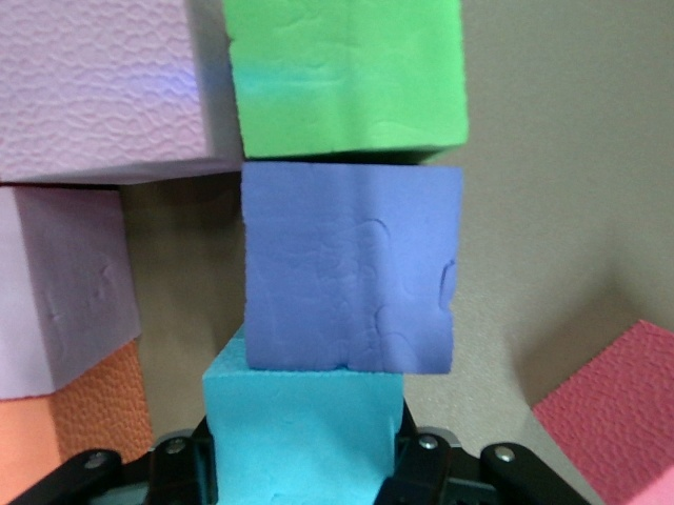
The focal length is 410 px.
Find the distance between the purple block at pixel 354,273 and the camera. [millimetres] Use a full sentence.
The purple block at pixel 354,273 is at a depth of 110 mm.
depth from camera for the light blue block at pixel 305,431
[millimetres] Use a full sentence.
From the viewpoint of this photo, the light blue block at pixel 305,431 is 118 mm away.
How far do you reckon the light blue block at pixel 305,431 is from the purple block at pixel 354,273? [millimetres] Use a full sentence.
The light blue block at pixel 305,431 and the purple block at pixel 354,273 are 49 mm apart.
In three-dimensional space, how far apart are the spot at 43,254 and the spot at 334,187? [millimetres] Use a full sentence.
The spot at 334,187 lies at a distance from the spot at 43,254 of about 92 mm.
